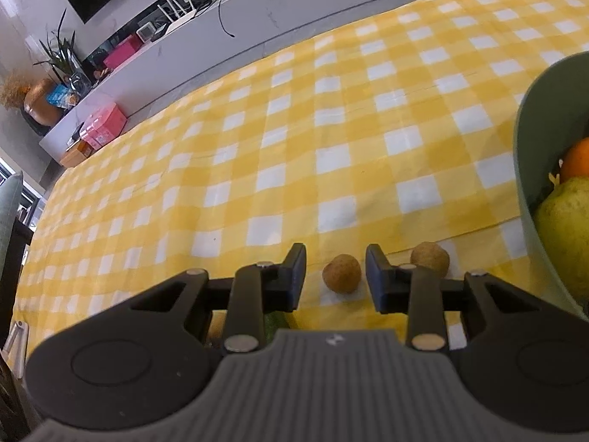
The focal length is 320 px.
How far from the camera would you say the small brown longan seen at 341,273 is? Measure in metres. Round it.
Close to 0.18 metres.
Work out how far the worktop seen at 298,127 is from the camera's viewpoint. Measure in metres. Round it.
I'd estimate 0.31 metres.
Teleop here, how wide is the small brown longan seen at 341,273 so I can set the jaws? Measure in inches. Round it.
1 inch wide.
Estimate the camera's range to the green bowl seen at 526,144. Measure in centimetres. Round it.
Estimated at 14 centimetres.
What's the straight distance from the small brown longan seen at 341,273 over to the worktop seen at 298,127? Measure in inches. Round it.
roughly 7 inches
